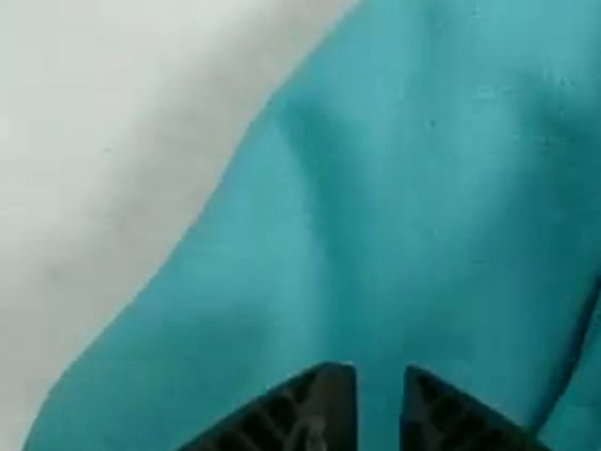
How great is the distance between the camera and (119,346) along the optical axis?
17.1cm

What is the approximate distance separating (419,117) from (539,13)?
1.09 inches

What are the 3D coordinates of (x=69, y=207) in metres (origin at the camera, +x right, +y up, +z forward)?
(-0.045, 0.004, 0.199)

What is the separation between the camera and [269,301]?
174mm

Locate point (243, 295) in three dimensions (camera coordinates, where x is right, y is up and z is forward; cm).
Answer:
(-1.0, -1.2, 17.3)

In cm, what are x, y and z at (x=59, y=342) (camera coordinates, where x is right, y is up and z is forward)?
(-4.9, -2.4, 20.4)

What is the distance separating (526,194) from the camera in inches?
6.87

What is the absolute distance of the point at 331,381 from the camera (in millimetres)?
124

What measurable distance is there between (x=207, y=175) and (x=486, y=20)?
62 mm

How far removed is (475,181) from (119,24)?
0.243ft

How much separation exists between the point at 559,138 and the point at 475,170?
0.053ft

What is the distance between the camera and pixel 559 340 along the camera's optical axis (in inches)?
6.96

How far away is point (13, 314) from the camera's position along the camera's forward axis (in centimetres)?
20.5

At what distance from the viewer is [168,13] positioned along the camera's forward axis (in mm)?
188

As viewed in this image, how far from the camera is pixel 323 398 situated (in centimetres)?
12.0

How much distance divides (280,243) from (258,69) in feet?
0.116

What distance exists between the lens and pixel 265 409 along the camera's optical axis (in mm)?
118

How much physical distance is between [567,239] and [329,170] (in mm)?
46
